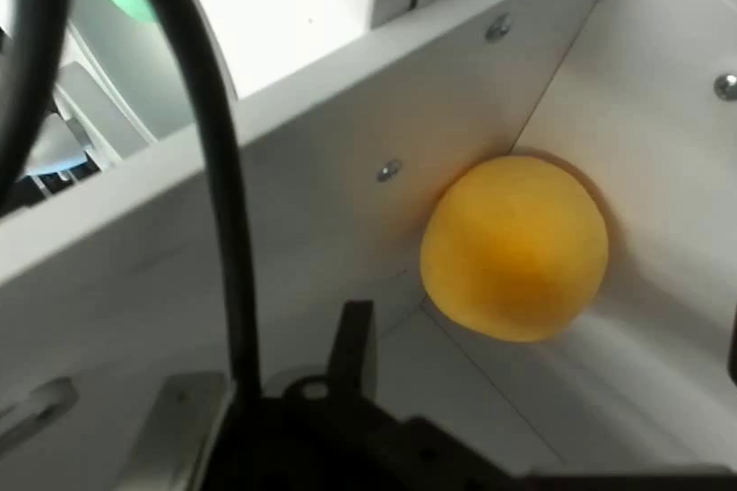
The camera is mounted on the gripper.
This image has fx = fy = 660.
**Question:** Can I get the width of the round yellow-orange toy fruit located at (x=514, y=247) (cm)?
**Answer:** Best guess: 6.6 cm.

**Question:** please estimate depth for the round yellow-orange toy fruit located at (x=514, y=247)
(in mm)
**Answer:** Approximately 221 mm.

